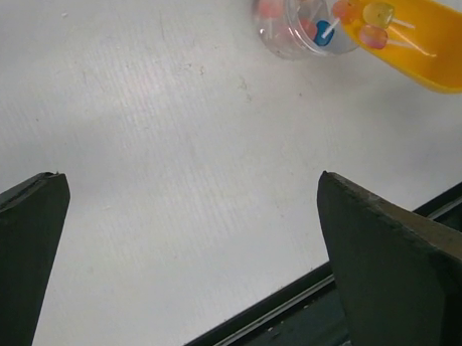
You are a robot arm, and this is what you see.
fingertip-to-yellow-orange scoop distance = 27.0 centimeters
